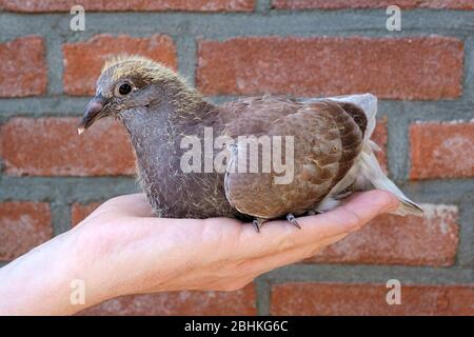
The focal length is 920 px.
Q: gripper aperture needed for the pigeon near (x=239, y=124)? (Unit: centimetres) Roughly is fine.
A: Somewhere near 8 centimetres.
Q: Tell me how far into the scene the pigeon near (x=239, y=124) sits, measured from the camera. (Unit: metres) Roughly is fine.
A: I'd say 0.60 metres.
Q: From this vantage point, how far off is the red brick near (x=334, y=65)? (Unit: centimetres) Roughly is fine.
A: That's 68 centimetres.
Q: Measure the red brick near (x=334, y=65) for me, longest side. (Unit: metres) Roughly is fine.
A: My estimate is 0.19 metres.
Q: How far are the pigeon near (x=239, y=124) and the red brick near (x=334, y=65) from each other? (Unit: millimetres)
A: About 117 millimetres.
